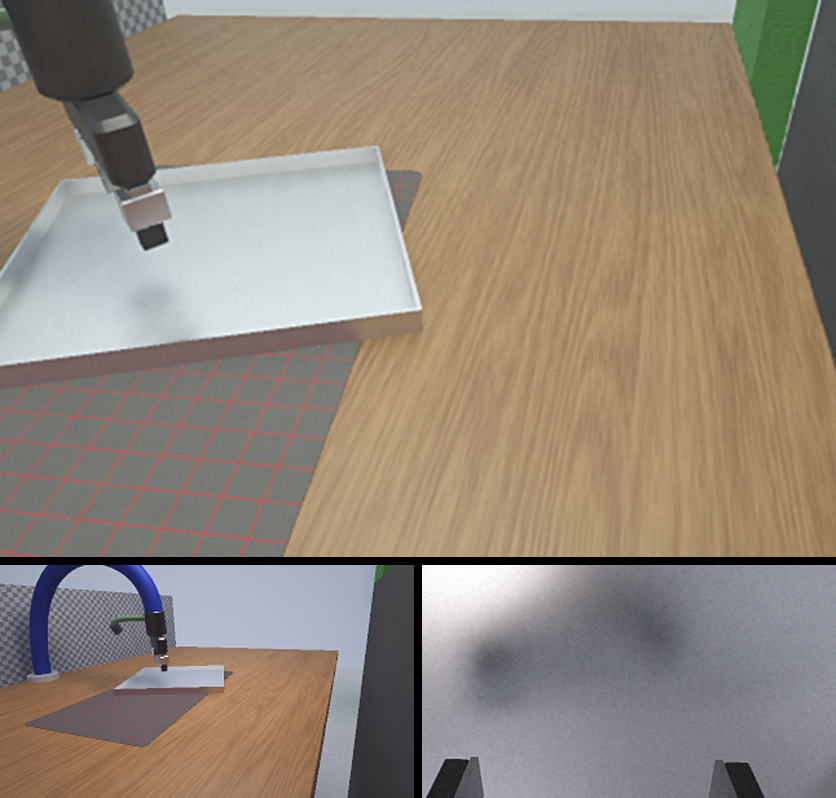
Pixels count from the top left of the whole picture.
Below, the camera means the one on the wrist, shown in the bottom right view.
In the gripper's camera frame, the direction toward the tray is up.
Compared with the fingertips, the tray sits off to the side by 0.4cm left.
Looking down the gripper's axis, the fingertips are behind the tray by 4.2cm.
